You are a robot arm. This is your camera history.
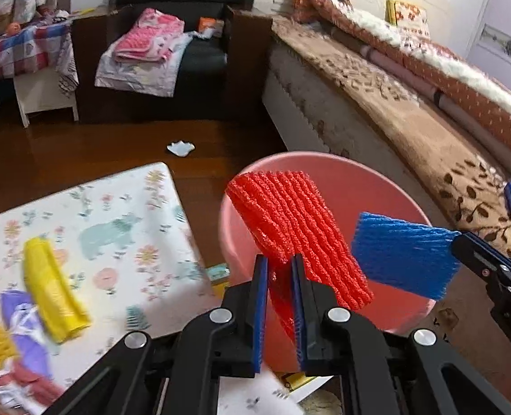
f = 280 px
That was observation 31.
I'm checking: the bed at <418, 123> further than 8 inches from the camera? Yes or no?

Yes.

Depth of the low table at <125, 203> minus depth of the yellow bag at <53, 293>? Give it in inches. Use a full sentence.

The range offset of the low table at <125, 203> beyond the yellow bag at <53, 293> is 3.8 inches.

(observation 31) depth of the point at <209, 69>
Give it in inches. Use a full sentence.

From the lens, the point at <209, 69> is about 43.1 inches away.

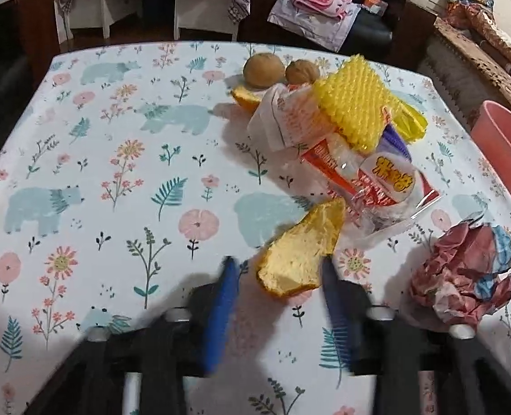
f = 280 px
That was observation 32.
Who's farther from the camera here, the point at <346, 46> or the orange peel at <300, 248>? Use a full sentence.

Of the point at <346, 46> and the orange peel at <300, 248>, the one sitting further away is the point at <346, 46>.

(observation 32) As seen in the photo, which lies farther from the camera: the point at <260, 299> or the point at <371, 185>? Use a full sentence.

Checking the point at <260, 299> against the point at <371, 185>, the farther from the camera turns out to be the point at <371, 185>.

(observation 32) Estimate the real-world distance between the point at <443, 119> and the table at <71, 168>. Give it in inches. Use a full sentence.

Taking depth into account, the point at <443, 119> and the table at <71, 168> are 15.5 inches apart.

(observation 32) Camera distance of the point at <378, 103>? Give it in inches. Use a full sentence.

The distance from the camera to the point at <378, 103> is 6.8 inches.

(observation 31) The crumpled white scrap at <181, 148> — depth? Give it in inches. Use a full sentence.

As far as I can tell, the crumpled white scrap at <181, 148> is 44.6 inches from the camera.

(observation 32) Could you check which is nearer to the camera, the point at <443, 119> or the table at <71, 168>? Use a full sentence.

Between the point at <443, 119> and the table at <71, 168>, the one more in the foreground is the table at <71, 168>.

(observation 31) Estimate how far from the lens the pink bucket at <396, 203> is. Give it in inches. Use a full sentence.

The distance between the lens and the pink bucket at <396, 203> is 11.7 inches.

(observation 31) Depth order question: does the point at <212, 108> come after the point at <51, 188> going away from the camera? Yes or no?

Yes.

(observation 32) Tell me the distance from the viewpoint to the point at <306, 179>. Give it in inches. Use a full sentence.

The z-distance from the camera to the point at <306, 179> is 7.5 inches.

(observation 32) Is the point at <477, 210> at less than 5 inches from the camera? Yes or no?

No.

